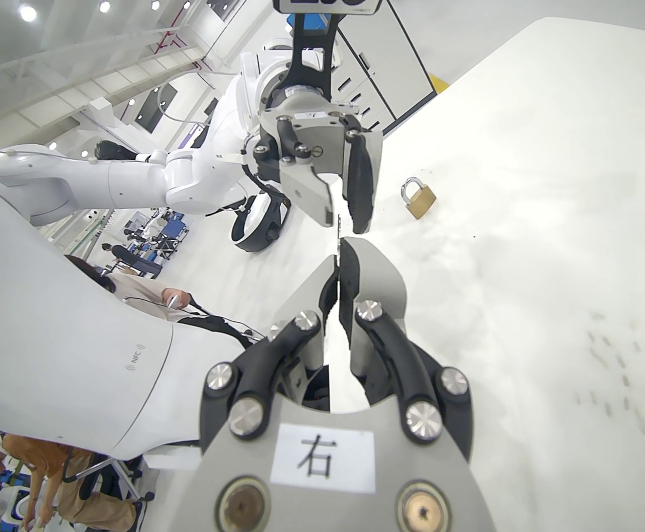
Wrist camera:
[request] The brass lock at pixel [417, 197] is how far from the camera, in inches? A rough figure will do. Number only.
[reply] 14
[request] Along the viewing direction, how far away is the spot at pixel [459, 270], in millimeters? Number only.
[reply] 286
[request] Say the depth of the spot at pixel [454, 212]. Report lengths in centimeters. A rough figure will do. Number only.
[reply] 34
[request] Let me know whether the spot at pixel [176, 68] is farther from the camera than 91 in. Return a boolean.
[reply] true
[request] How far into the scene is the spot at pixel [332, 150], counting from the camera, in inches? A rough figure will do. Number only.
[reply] 7
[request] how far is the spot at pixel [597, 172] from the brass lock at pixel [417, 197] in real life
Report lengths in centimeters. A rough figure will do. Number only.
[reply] 19
